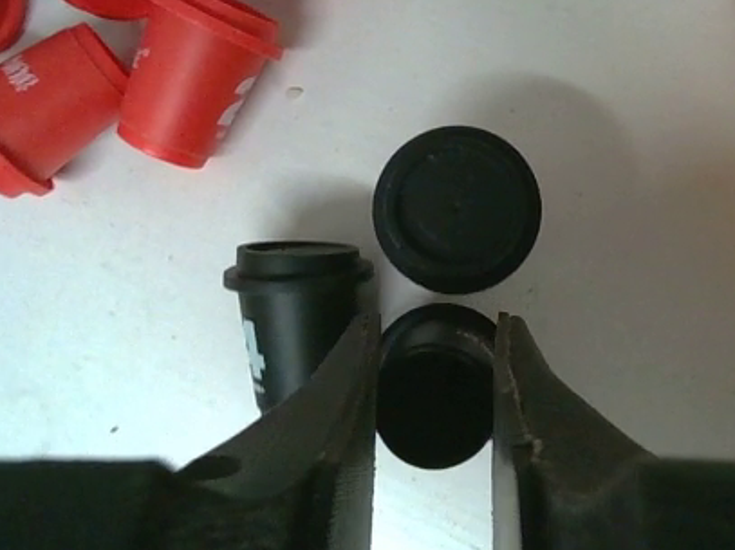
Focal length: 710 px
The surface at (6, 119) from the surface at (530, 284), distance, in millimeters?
138 millimetres
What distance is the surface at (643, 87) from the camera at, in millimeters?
179 millimetres
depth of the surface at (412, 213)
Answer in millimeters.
151 millimetres
